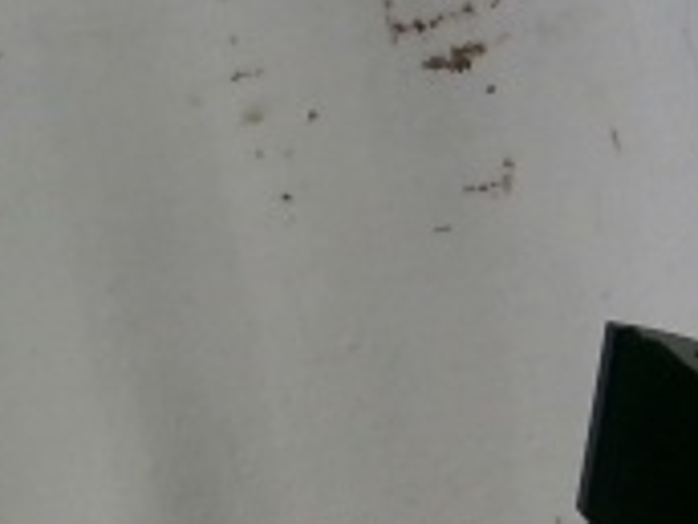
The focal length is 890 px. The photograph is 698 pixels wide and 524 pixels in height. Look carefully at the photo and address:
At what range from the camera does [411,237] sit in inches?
9.34

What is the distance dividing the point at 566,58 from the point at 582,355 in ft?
0.252

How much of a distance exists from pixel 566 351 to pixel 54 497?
0.456 feet

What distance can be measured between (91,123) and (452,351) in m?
0.110

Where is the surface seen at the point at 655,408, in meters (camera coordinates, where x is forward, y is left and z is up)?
(0.099, -0.031, -0.015)

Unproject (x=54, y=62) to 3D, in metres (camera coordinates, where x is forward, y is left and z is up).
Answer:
(0.213, 0.073, 0.050)

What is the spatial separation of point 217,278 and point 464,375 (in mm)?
70

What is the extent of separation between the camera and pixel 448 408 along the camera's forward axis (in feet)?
0.787

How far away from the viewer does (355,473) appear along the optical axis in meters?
0.233

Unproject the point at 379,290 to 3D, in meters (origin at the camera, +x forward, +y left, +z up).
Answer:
(0.235, -0.007, -0.008)

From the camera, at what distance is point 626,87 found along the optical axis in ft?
0.828

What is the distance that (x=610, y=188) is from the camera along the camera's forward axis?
9.91 inches

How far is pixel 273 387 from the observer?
0.228 m

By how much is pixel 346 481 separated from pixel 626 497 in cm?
13.7

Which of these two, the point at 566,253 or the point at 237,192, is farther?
the point at 566,253

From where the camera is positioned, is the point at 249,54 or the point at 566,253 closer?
the point at 249,54

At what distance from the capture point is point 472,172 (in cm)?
24.1

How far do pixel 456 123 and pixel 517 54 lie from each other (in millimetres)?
24

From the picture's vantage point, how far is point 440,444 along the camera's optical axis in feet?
0.786

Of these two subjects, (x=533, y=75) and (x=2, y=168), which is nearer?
(x=2, y=168)

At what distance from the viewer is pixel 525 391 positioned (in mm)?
246
